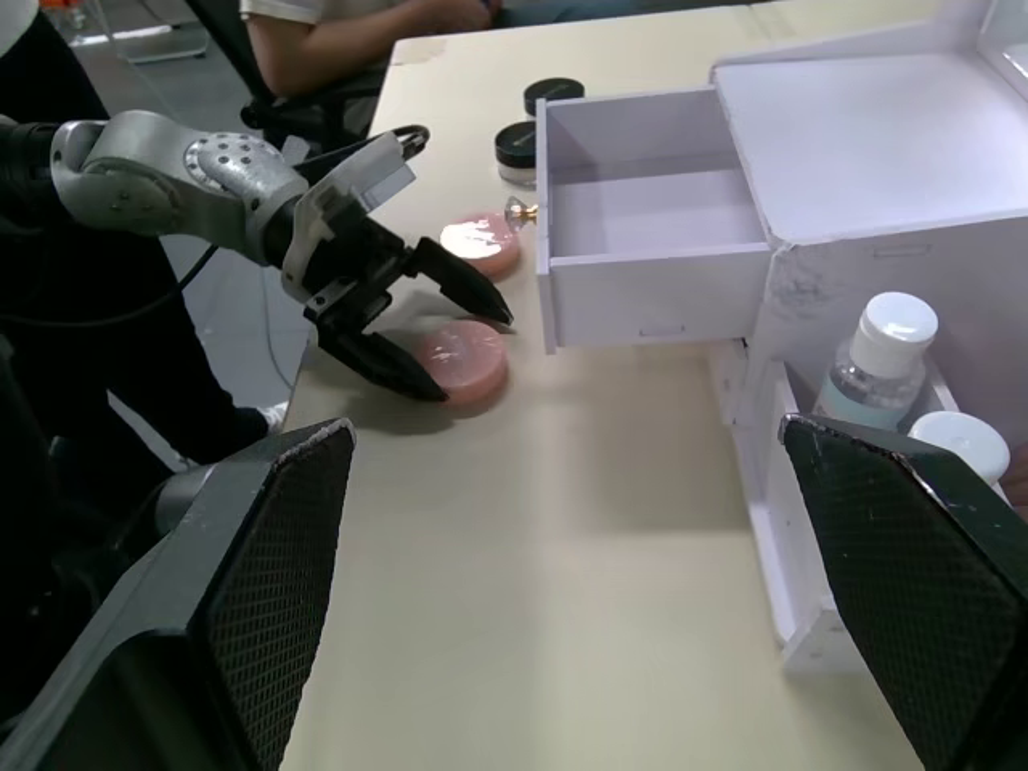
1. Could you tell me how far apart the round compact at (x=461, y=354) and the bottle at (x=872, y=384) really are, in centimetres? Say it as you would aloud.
Twenty centimetres.
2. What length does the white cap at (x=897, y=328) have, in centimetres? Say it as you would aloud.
Three centimetres.
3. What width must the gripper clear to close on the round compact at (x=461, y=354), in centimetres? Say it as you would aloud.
Four centimetres.
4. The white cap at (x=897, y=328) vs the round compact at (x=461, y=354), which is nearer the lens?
The white cap.
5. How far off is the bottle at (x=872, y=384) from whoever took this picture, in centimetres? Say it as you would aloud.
Twenty-one centimetres.
